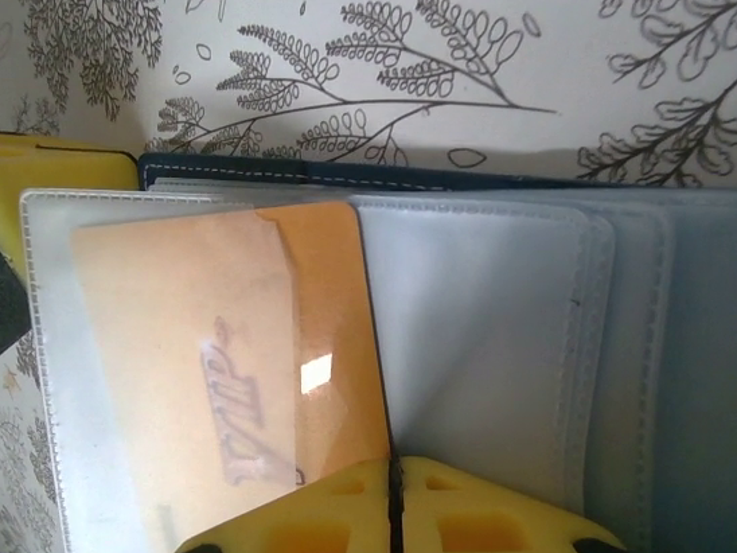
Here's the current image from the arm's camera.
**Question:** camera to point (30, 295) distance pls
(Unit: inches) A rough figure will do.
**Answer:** roughly 4 inches

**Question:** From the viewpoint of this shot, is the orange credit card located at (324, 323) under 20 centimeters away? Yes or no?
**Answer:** yes

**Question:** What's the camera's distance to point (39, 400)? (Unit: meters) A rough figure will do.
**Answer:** roughly 0.24 meters

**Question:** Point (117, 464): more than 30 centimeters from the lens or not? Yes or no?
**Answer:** no

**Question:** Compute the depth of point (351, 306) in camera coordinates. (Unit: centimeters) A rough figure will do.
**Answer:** roughly 9 centimeters

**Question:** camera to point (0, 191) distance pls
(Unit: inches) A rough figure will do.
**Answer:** roughly 4 inches

